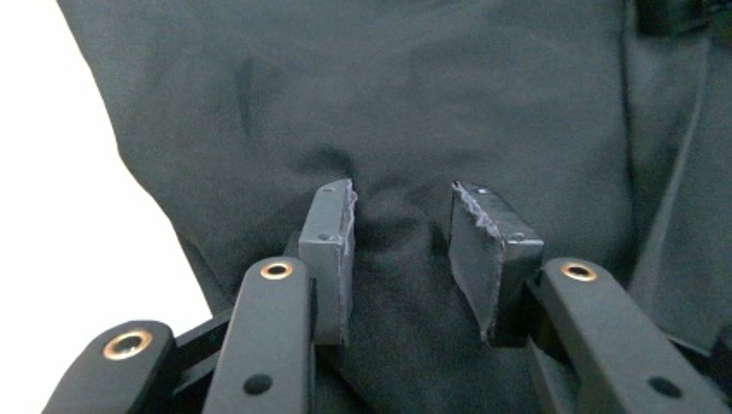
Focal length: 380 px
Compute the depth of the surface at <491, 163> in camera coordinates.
161 mm
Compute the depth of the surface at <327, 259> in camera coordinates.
78 mm
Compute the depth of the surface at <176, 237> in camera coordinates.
125 mm
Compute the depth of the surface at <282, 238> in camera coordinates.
134 mm
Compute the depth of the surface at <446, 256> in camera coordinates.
138 mm
